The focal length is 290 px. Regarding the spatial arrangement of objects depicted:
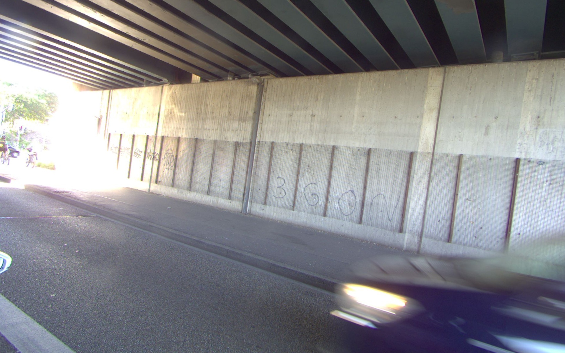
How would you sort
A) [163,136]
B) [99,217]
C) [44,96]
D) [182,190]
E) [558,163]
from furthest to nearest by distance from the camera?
1. [44,96]
2. [163,136]
3. [182,190]
4. [99,217]
5. [558,163]

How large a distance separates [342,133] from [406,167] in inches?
77.6

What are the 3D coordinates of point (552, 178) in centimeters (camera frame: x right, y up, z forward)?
(550, 12, 594)

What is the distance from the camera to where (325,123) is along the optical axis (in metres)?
8.61

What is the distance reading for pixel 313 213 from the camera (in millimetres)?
8619

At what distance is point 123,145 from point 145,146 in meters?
1.81

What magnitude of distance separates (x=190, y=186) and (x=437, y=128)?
341 inches

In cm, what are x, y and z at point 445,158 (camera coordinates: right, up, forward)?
(387, 59, 694)

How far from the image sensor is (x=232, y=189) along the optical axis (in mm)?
10289

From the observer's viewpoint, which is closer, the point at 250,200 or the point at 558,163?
the point at 558,163

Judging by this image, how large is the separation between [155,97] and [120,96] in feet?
9.36

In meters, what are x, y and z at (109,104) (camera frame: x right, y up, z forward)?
(-9.00, 3.97, 14.99)

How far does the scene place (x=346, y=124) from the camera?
326 inches

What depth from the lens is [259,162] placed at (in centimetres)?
972

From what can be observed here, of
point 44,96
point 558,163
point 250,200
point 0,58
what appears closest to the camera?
point 558,163

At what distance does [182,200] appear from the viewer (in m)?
11.5

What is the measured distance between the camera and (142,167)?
42.8 ft

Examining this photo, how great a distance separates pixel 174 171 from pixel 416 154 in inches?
357

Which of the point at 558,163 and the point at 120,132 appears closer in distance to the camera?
the point at 558,163

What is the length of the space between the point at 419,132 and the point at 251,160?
5.19m

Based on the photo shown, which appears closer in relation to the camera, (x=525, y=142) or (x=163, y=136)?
(x=525, y=142)

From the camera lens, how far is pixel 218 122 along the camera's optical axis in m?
10.8

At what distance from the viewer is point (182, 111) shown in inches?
470
